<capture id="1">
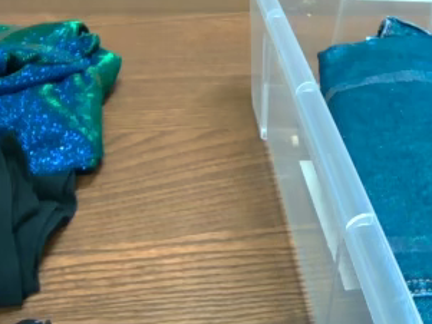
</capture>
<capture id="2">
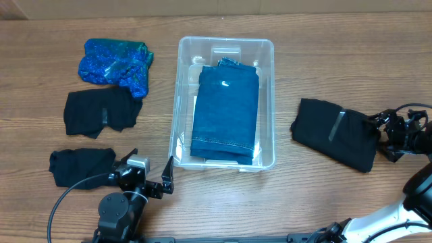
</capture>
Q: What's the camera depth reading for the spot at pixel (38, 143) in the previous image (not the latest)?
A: 33.3 cm
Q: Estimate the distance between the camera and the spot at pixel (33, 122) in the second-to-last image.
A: 33.9 cm
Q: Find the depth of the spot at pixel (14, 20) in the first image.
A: 56.7 cm
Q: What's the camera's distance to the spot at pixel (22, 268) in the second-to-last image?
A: 27.0 cm
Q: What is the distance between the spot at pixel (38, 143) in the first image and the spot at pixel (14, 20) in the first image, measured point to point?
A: 29.6 cm
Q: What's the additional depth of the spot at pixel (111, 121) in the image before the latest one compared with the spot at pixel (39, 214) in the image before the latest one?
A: 11.6 cm
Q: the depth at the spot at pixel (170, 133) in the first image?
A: 40.0 cm
